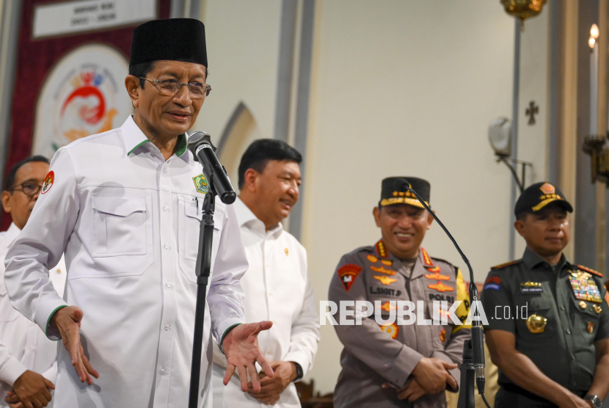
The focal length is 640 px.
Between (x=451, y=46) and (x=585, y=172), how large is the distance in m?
1.60

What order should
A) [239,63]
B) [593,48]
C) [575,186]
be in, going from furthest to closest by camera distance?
1. [239,63]
2. [575,186]
3. [593,48]

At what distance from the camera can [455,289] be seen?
3012mm

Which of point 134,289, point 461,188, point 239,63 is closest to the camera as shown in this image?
point 134,289

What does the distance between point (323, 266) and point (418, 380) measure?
8.60ft

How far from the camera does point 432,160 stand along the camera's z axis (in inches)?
194

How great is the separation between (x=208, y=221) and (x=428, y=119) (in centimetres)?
377

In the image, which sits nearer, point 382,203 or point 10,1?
point 382,203

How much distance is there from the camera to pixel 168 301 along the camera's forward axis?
1728 mm

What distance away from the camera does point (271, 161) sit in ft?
9.84

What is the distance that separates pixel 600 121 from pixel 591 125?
0.11 m

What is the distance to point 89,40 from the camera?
22.5 feet

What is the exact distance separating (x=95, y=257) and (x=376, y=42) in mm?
4077

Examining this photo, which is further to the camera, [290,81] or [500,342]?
[290,81]

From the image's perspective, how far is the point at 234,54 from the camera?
19.9ft

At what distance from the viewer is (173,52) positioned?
6.18ft

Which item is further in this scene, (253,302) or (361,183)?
(361,183)

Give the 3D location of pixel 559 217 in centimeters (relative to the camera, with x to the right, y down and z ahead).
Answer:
(118, 6, 297)

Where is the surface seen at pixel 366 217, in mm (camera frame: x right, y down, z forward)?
(500, 109, 5148)

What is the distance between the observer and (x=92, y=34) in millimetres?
6859

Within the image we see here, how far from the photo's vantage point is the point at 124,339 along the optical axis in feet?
5.52

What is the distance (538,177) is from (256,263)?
224cm

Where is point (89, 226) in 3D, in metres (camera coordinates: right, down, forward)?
(-0.59, 0.06, 1.76)
